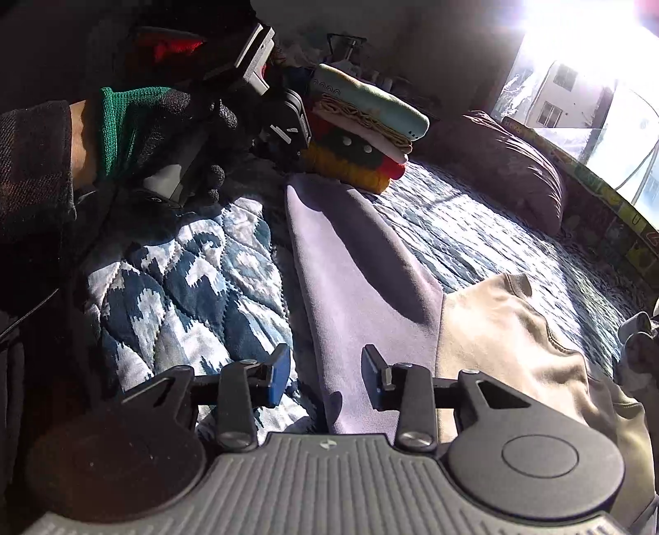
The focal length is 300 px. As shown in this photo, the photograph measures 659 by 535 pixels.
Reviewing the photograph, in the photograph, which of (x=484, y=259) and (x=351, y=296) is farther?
(x=484, y=259)

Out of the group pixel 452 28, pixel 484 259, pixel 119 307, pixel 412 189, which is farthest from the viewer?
pixel 452 28

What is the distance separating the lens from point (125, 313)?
16.0 cm

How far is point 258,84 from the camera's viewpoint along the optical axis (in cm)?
22.2

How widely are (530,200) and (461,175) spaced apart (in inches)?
12.37

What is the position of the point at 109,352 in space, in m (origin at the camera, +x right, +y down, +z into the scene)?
(-0.121, 0.042, 0.137)

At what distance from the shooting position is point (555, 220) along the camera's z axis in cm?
97.6

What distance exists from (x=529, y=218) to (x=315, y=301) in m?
1.177

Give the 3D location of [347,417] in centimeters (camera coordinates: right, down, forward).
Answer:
(1.2, 7.6, 15.5)

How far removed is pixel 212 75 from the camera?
0.198 m

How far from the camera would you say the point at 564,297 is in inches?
18.95

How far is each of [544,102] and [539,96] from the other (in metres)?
0.046

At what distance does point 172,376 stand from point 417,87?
2261 mm

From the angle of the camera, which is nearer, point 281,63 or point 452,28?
point 281,63

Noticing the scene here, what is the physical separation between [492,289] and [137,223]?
0.380 m

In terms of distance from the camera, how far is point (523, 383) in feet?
0.686

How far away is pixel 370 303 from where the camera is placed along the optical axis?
244 millimetres

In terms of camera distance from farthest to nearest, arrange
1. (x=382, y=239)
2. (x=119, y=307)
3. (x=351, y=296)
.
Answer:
(x=382, y=239), (x=351, y=296), (x=119, y=307)

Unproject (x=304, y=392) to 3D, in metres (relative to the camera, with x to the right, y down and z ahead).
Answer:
(-0.011, 0.066, 0.167)

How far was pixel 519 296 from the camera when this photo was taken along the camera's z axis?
343 millimetres

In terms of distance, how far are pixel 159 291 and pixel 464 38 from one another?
2.252 m

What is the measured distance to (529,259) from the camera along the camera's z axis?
577 mm
